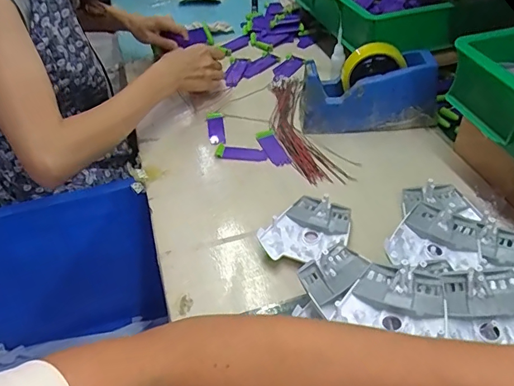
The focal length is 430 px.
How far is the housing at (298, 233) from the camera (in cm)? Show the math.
Edge pixels: (262, 247), (350, 209)
Real size ≈ 11.5 cm
Size in the image = √((350 - 262)² + (247 - 209)²) = 96 px
Distance from the camera = focal length · real size / size in the image = 430 · 11.5 / 96 = 51.5 cm
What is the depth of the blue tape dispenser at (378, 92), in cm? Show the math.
Edge pixels: (300, 100), (437, 86)
Real size ≈ 20.9 cm
Size in the image = √((437 - 300)² + (100 - 86)²) = 138 px
Distance from the camera = focal length · real size / size in the image = 430 · 20.9 / 138 = 65.1 cm
